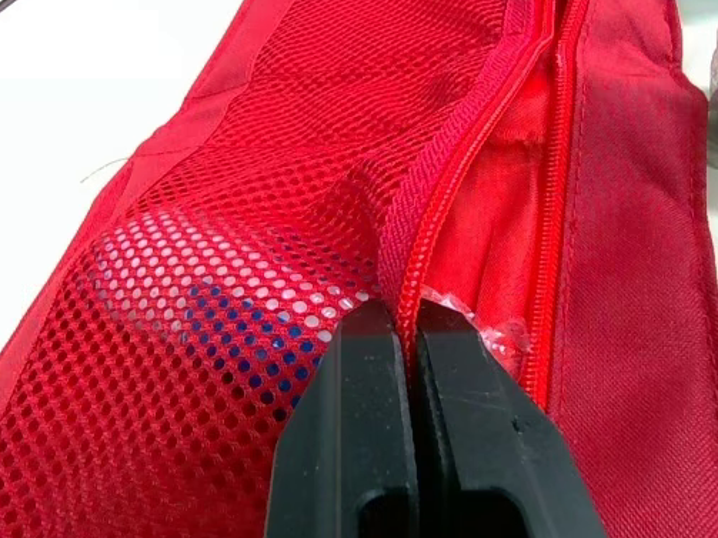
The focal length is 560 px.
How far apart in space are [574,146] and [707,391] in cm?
6.3

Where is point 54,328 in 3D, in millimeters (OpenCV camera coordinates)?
(-66, 13, 120)

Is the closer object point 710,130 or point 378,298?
point 378,298

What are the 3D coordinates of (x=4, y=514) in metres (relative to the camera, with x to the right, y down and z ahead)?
(-0.066, 0.046, 0.102)

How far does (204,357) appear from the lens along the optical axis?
104 mm

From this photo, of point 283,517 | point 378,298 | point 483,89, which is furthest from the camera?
point 483,89

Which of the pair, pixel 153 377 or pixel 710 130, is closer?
pixel 153 377

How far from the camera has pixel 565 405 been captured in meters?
0.106

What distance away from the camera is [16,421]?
0.111 metres

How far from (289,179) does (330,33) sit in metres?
0.069

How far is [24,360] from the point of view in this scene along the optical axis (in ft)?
0.393

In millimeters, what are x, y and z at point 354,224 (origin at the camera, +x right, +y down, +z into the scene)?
(-1, -9, 114)

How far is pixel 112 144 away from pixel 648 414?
0.194 m

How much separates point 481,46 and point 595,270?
0.073 meters

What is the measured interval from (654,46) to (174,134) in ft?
0.522

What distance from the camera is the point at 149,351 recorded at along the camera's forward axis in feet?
0.360

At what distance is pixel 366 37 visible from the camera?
0.173 m

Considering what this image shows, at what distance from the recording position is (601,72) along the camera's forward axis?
0.156 meters

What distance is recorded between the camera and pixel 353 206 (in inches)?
4.65

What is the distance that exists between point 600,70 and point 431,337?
0.388ft

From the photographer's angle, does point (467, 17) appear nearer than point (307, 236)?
No

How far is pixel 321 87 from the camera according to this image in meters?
0.164

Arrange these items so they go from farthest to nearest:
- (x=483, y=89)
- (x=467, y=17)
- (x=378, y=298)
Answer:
(x=467, y=17) > (x=483, y=89) > (x=378, y=298)
